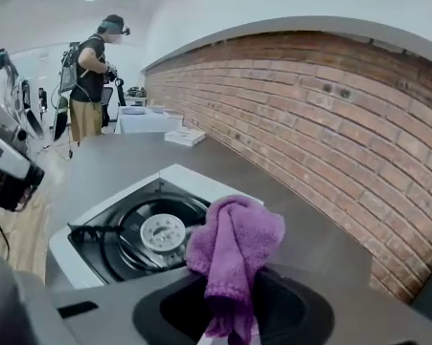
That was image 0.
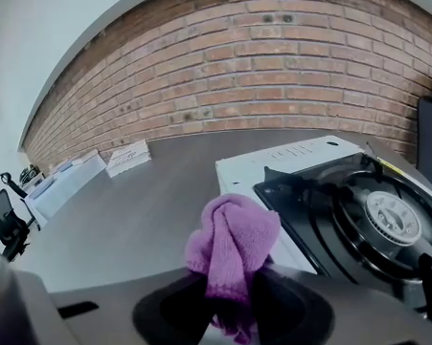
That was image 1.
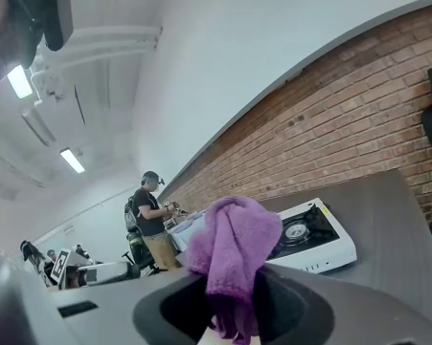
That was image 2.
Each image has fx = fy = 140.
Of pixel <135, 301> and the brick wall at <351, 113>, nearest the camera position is pixel <135, 301>.
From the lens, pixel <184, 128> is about 59.2 inches away.
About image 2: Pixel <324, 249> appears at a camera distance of 9.7 inches.
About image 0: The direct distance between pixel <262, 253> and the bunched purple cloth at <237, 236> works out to 0.8 inches.
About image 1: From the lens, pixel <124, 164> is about 20.0 inches away.
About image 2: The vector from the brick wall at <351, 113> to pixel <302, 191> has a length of 22.6 inches.
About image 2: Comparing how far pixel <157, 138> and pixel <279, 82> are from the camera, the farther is pixel <157, 138>.
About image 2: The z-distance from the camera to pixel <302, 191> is 34.7 inches.
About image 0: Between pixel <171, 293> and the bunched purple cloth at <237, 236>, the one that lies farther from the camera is the bunched purple cloth at <237, 236>.
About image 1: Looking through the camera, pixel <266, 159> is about 7.7 inches away.
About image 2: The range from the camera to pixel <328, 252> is 9.3 inches.
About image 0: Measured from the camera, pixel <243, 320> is 2.6 inches away.
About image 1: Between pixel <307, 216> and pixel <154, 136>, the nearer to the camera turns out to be pixel <307, 216>.
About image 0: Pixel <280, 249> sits 11.9 inches from the camera.
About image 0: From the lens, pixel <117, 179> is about 16.9 inches away.
